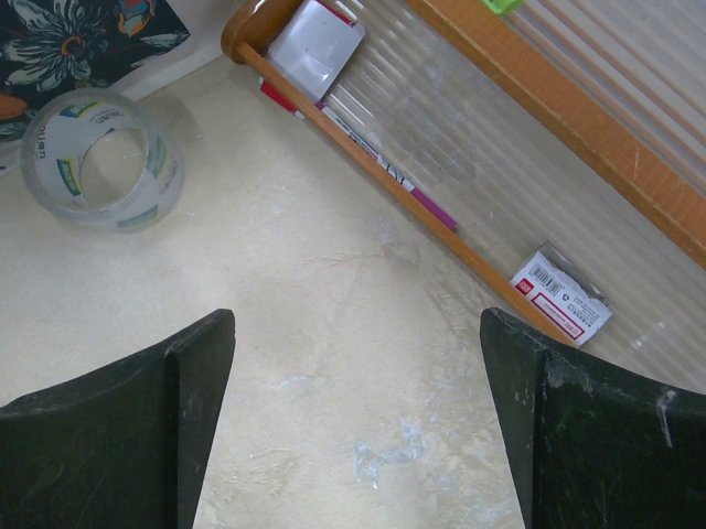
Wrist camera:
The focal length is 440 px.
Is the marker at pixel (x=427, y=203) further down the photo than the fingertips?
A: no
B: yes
A
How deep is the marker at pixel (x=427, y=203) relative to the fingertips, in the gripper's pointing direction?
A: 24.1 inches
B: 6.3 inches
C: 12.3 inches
B
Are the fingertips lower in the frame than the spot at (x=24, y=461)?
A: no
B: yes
A
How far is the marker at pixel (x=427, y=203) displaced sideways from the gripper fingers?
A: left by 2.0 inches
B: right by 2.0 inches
B
